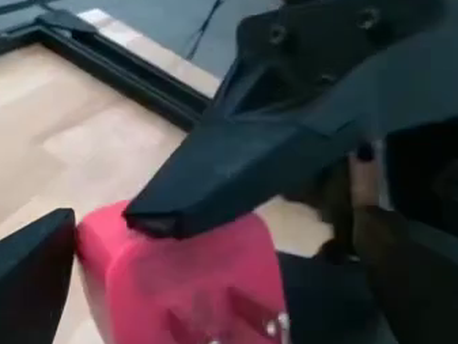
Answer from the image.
1. The red plug adapter at (186, 295) — depth?
Its depth is about 8.2 cm.
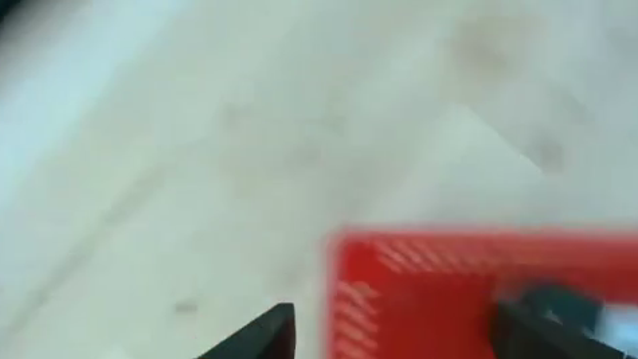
2. The red basket at (415, 284) — depth?
Its depth is about 19.8 cm.
